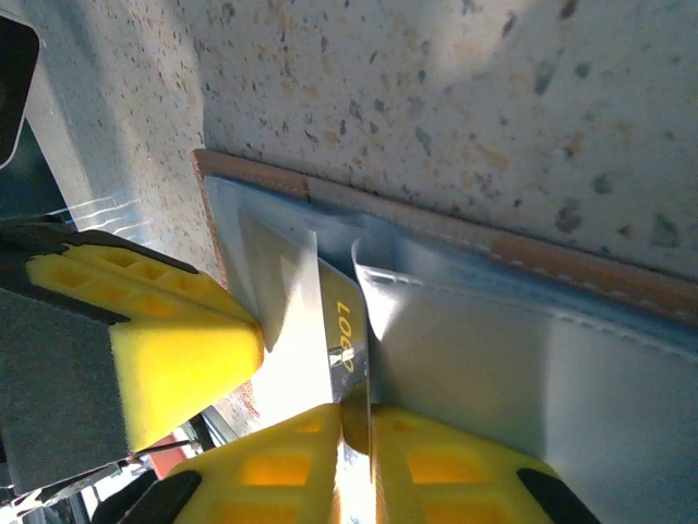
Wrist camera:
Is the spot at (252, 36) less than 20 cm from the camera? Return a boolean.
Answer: True
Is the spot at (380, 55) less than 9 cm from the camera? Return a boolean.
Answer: True
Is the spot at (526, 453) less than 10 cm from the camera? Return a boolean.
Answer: True
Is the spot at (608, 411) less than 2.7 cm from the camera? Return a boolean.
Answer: False
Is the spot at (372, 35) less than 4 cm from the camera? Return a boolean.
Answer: False
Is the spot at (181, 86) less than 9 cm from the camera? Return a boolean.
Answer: False
